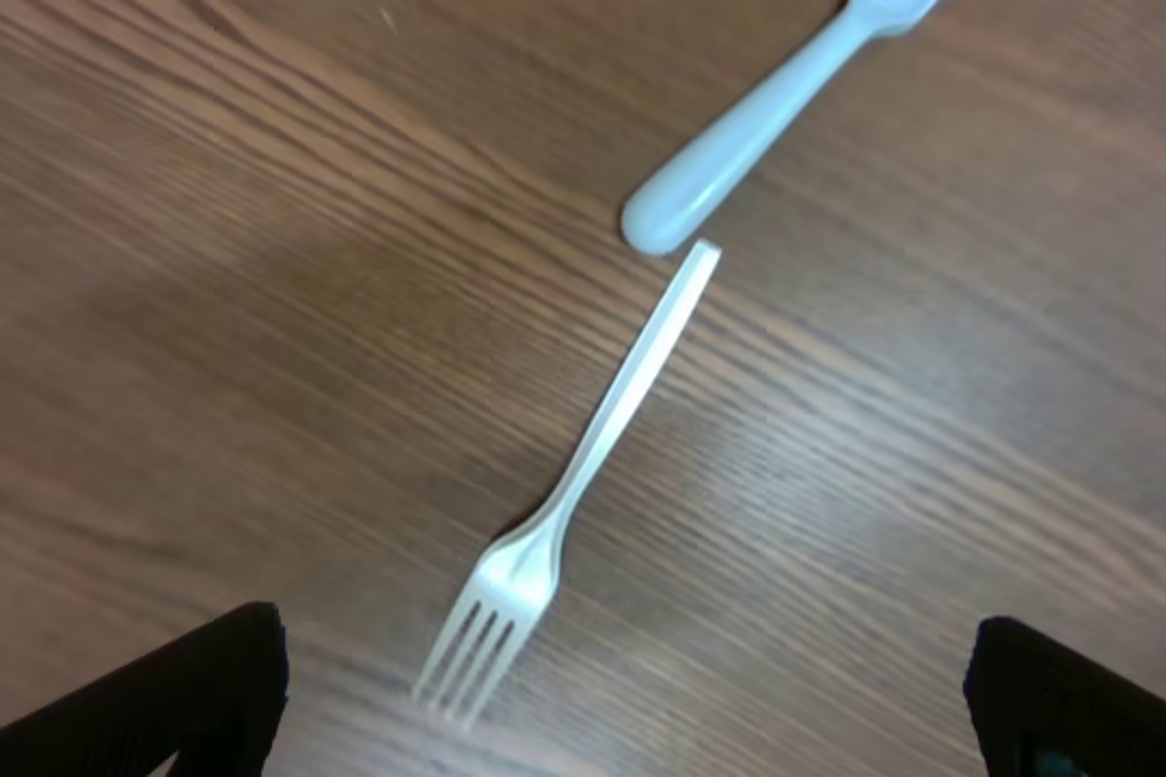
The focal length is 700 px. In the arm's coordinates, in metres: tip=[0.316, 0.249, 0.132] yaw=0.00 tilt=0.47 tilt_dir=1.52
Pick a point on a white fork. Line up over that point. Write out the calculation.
White fork: pixel (510, 585)
Spot straight below the gripper: (615, 501)
Error right in the picture ≈ -0.034 m
Error up in the picture ≈ -0.028 m
Picture right, in the arm's axes = (cos(yaw), sin(yaw)) = (cos(0.00), sin(0.00)) = (1.000, 0.000)
Picture up, in the arm's axes = (-sin(yaw), cos(yaw)) = (0.000, 1.000)
Move = error right × picture right + error up × picture up = -0.034 × (1.000, 0.000) + (-0.028) × (0.000, 1.000) = (-0.034, -0.028) m
Goal = tip + move = (0.316, 0.249) + (-0.034, -0.028) = (0.282, 0.221) m
Length of the move = √((-0.034)² + (-0.028)²) = 0.044 m
Lined up before moving (within 0.02 m)? 0.044 ≥ 0.02, so no
